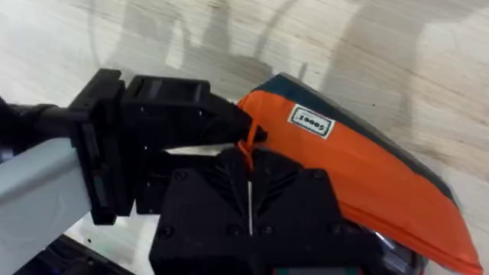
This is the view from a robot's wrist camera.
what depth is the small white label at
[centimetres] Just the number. 24.2
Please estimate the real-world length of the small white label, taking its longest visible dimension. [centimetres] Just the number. 3.7
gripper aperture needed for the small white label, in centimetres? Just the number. 1.8
